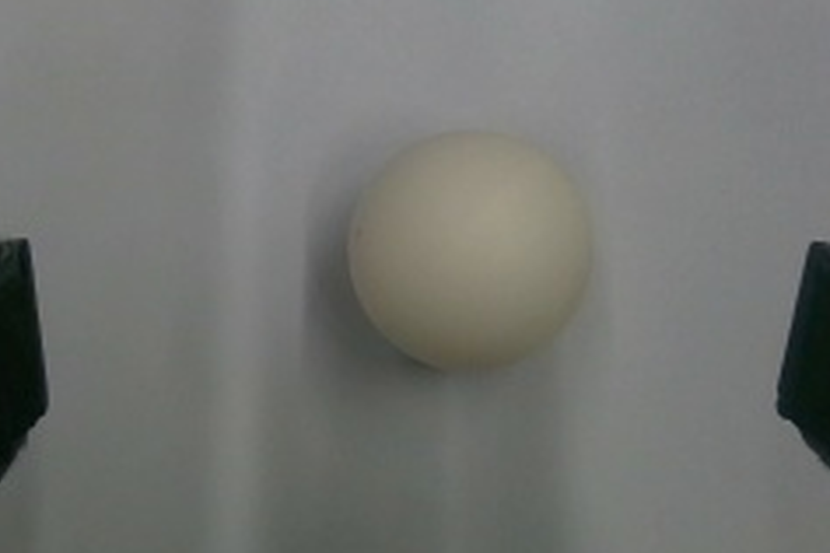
**Question:** 2 cm of clearance, enough for the ball? (yes/no)
**Answer:** no

**Question:** What distance separates the ball from the camera? In cm, please.
**Answer:** 11.0 cm

